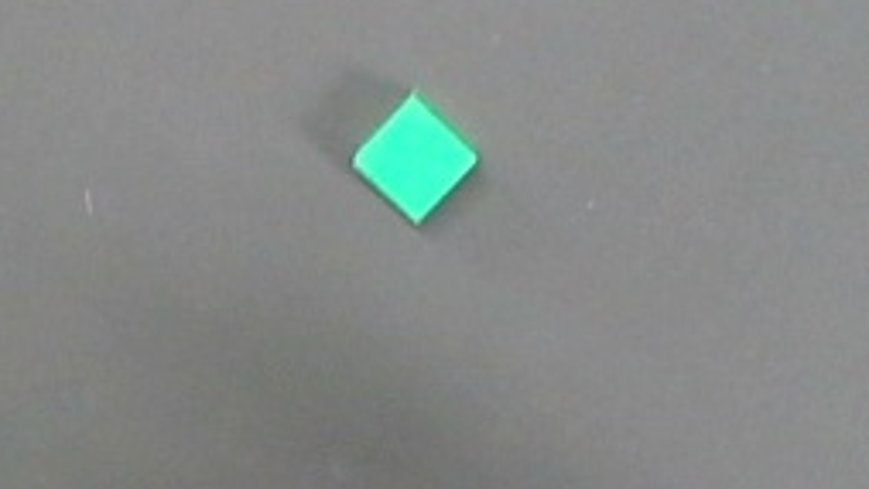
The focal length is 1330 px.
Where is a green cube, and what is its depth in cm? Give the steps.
Location: (415, 159)
Edges: (381, 124), (449, 192)
Span in the image = sqrt((449 - 381)^2 + (192 - 124)^2) = 96 px
True span ≈ 4.0 cm
Distance from the camera = focal length * true span / span in the image = 1330 * 4.0 / 96 = 55.4 cm
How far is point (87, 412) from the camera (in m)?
0.59
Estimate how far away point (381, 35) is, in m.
0.55
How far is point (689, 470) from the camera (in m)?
0.59
